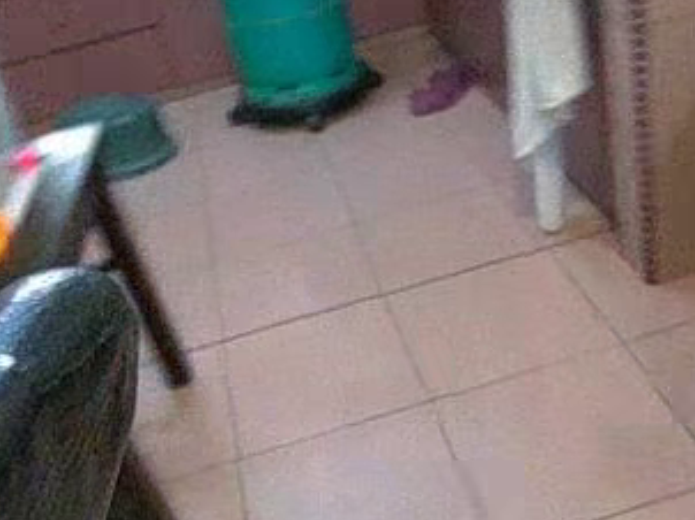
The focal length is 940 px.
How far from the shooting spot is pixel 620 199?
1.415 meters

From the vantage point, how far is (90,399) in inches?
3.48

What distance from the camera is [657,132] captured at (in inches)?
49.29

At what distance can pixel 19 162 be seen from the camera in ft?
3.734

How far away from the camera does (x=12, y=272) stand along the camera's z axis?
94.0 cm

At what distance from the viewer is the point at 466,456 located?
1185mm

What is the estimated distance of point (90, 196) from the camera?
1128mm

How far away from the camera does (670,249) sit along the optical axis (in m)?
1.354
